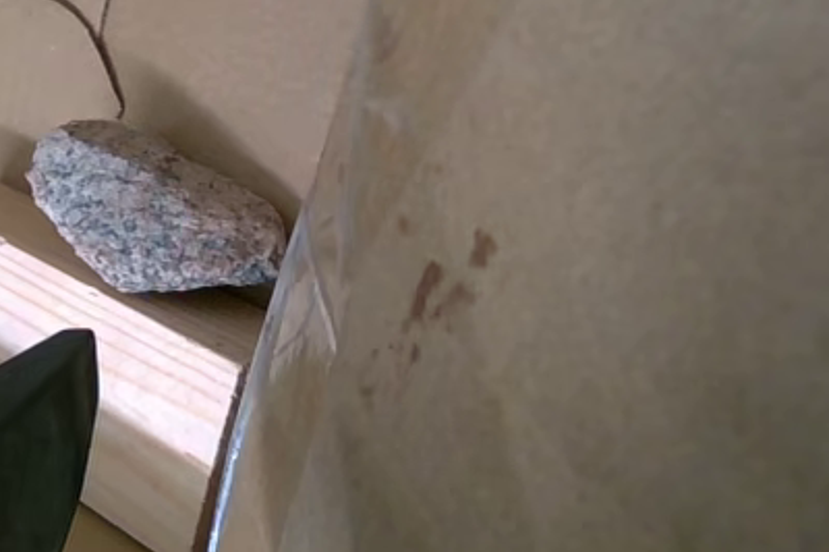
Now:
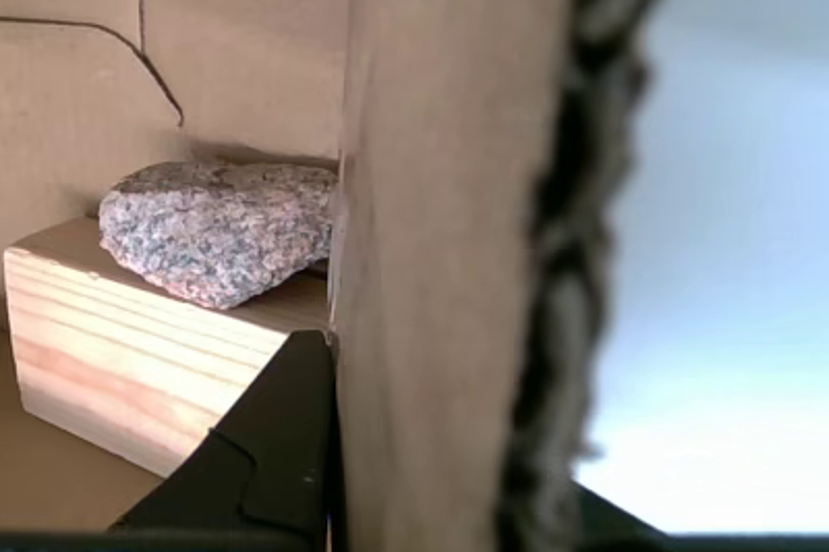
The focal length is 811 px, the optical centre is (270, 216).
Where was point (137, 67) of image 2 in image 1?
[90, 50]
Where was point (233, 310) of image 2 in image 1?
[132, 297]
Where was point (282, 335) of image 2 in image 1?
[181, 334]
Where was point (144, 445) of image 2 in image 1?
hidden
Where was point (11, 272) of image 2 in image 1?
out of view
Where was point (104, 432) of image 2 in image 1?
out of view
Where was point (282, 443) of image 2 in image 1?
on the gripper
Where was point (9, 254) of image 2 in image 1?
out of view
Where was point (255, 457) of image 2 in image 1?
on the gripper
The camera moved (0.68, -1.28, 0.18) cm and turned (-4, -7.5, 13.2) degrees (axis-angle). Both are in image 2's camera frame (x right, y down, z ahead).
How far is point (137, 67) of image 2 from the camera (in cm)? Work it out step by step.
Match in image 1: (90, 50)
Lens distortion: small
Without the rotation = (90, 50) rotated by (4, 7.5, -13.2) degrees = (157, 28)
Shift in y = 28 - 67 = -39 px
Pixels from centre = 28 - 216 = -188 px
Depth = (focal length * move down - pixels from centre * move ahead) / shift = (811 * (-1.28) - (-188) * 0.18) / (-39) = (-1038.08 - (-33.84)) / (-39) = -1004.24 / (-39) = 25.7 cm
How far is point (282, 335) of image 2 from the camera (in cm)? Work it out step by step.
Match in image 1: (181, 334)
Lens distortion: small
Without the rotation = (181, 334) rotated by (4, 7.5, -13.2) degrees = (309, 282)
Shift in y = 282 - 335 = -53 px
Pixels from centre = 282 - 216 = 66 px
Depth = (focal length * move down - pixels from centre * move ahead) / shift = (811 * (-1.28) - 66 * 0.18) / (-53) = (-1038.08 - 11.88) / (-53) = -1049.96 / (-53) = 19.8 cm
